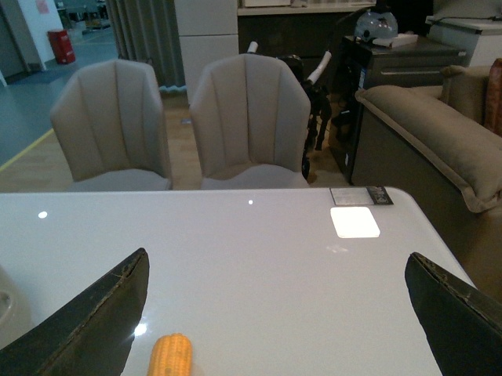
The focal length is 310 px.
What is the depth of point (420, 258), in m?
0.094
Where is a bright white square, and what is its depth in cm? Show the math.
Location: (353, 221)
Opposite edges: (333, 222), (376, 222)
Size in the image = 376 - 333 = 43 px
True size ~ 9.4 cm
Depth = focal length * true size / size in the image = 310 * 9.4 / 43 = 67.8 cm
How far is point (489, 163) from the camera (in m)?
0.949
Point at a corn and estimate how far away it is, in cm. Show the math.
Location: (171, 352)
Opposite edges: (151, 354), (190, 354)
Size in the image = 190 - 151 = 39 px
True size ~ 4.7 cm
Depth = focal length * true size / size in the image = 310 * 4.7 / 39 = 37.4 cm
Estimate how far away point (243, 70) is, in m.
1.091
